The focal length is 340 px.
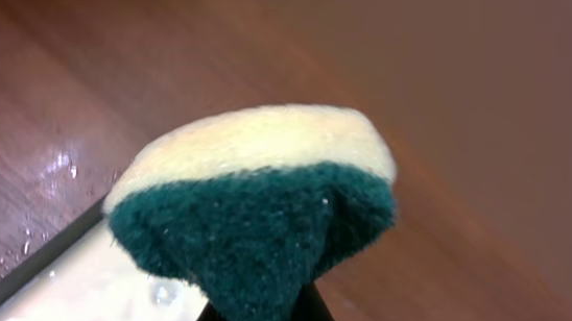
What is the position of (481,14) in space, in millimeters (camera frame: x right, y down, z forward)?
(197, -148, 345)

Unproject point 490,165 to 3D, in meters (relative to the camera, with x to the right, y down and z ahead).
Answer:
(0.264, 0.006, 0.450)

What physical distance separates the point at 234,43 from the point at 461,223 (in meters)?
0.411

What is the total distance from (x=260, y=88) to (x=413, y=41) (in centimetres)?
19.2

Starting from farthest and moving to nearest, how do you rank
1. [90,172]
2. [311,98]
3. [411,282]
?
[311,98]
[411,282]
[90,172]

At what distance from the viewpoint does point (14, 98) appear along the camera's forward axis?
305 millimetres

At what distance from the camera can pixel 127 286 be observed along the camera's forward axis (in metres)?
0.285

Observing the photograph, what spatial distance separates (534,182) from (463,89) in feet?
0.500

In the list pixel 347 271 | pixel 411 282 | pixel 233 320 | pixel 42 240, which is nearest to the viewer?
pixel 233 320

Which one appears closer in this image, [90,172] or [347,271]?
[90,172]

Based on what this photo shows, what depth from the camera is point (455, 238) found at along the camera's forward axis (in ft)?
1.590

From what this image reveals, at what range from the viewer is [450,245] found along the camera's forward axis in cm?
47.4

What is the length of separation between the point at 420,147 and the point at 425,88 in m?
0.098

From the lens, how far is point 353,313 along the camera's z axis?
1.220ft

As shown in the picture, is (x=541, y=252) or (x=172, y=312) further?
(x=541, y=252)

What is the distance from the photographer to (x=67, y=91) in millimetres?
329

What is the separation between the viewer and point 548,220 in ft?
1.501

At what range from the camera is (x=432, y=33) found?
0.383 m

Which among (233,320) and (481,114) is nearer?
(233,320)

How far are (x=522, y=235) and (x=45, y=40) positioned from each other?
0.652 m

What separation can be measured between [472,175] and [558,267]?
0.185 metres

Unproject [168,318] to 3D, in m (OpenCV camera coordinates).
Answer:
(-0.102, 0.137, 0.290)

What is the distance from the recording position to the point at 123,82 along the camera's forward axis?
14.16 inches
